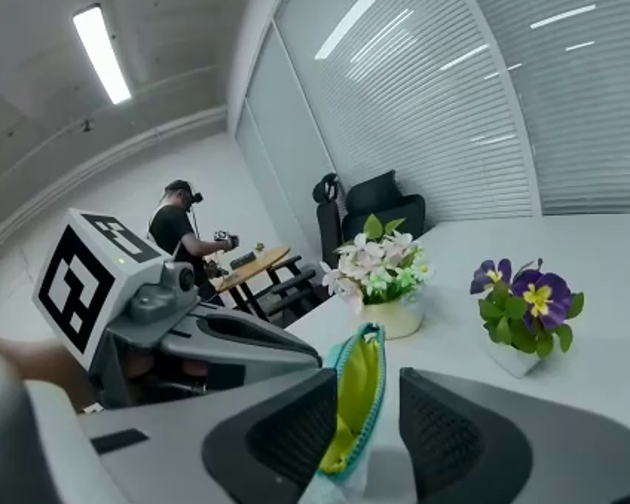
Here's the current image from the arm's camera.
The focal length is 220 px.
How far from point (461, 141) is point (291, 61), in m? Roughly 1.271 metres.
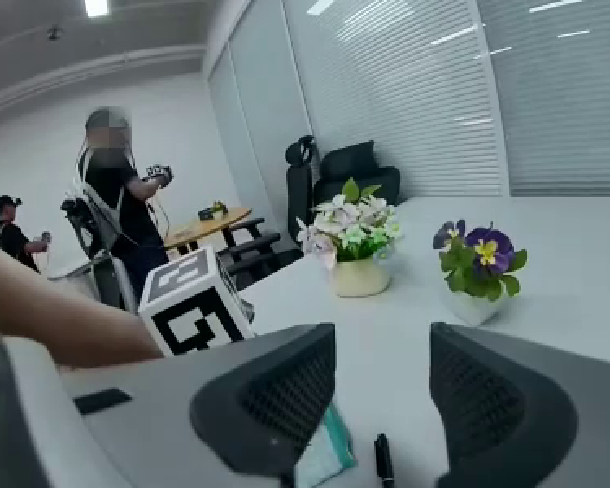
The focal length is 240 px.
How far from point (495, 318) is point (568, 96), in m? Roughly 0.690 metres.
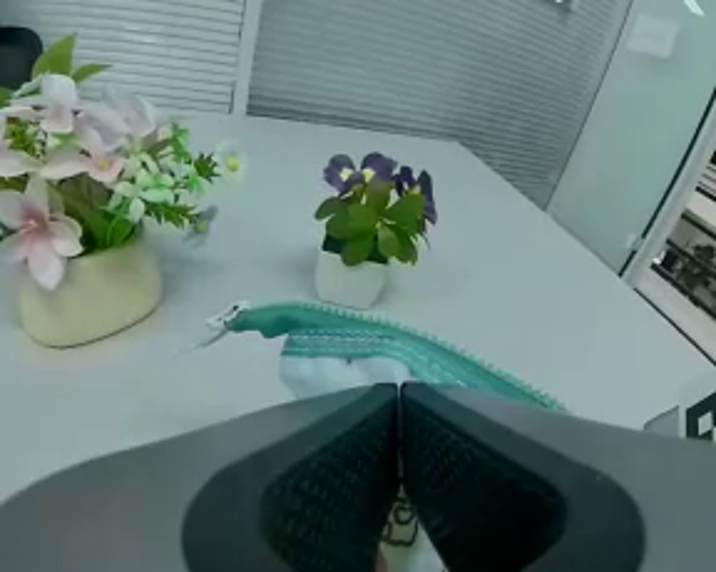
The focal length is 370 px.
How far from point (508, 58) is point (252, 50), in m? Roughly 0.685 metres.
